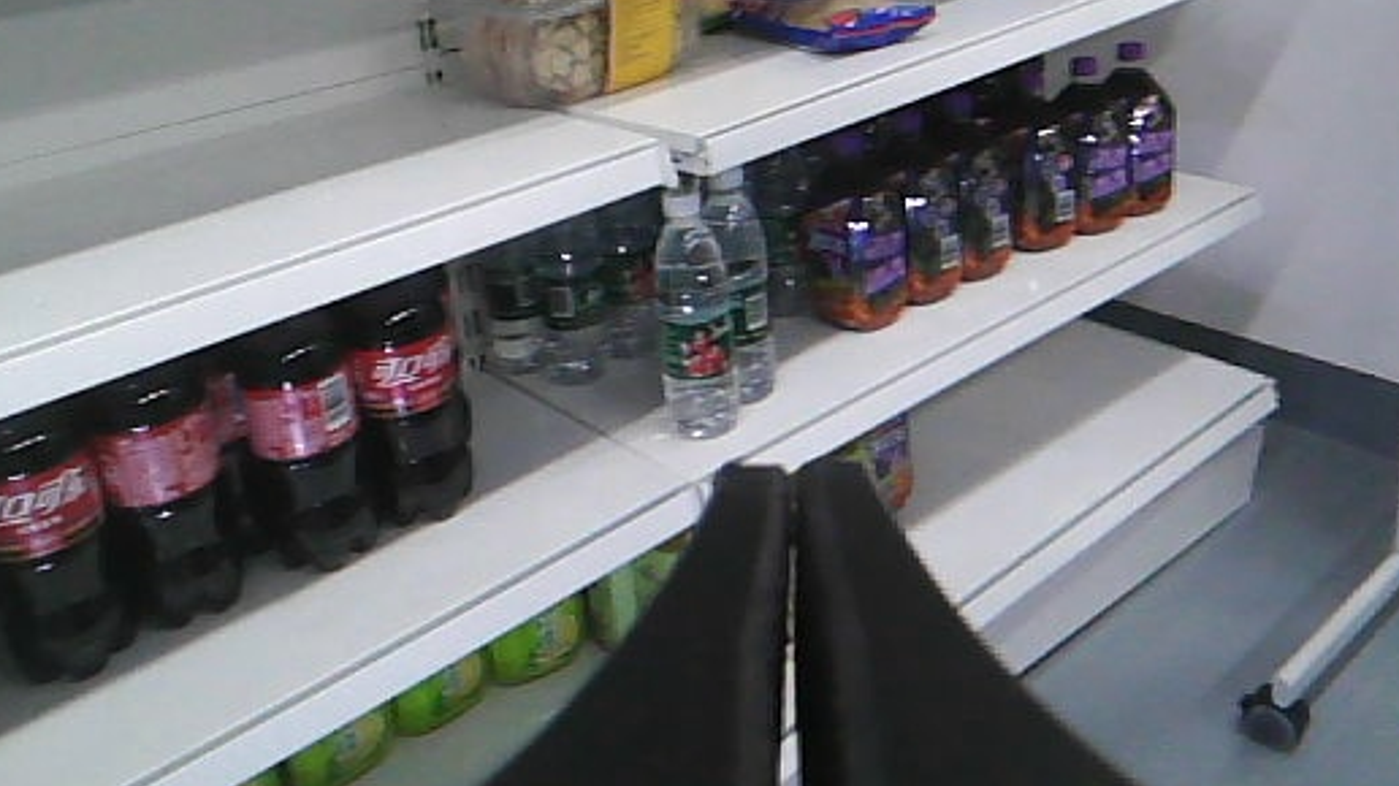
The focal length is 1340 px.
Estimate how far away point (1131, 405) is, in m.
1.68
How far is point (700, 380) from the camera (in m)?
1.16
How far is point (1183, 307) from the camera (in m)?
2.03
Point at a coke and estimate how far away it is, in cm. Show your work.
Pixel: (413, 402)
Edges: (357, 404), (462, 391)
Apparent size = √((462 - 357)² + (404 - 391)²) = 106 px
Physical size ≈ 8.0 cm
Depth = focal length · physical size / apparent size = 1340 · 8.0 / 106 = 101.1 cm
